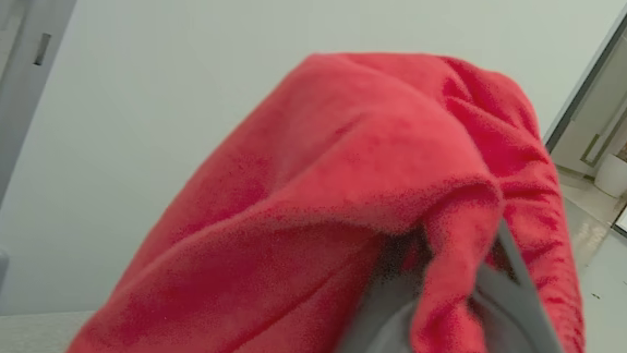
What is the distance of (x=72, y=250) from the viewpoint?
29.22 inches

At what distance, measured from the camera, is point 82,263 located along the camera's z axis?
0.758 meters

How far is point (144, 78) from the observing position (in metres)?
0.668

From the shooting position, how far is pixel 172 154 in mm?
738

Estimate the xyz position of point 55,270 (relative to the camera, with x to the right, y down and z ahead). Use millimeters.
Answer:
(-319, 119, 744)

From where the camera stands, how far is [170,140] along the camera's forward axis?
2.378 ft

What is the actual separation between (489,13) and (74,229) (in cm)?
69.0

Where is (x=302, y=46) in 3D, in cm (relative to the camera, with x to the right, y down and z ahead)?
(-1.1, -18.0, 74.6)

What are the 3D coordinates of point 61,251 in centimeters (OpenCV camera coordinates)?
(-30.7, 9.3, 73.5)

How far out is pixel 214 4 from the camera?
659 millimetres

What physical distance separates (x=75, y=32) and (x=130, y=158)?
6.57 inches

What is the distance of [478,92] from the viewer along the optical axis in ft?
0.384

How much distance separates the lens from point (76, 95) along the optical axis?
643mm

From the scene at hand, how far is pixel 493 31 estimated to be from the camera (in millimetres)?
885
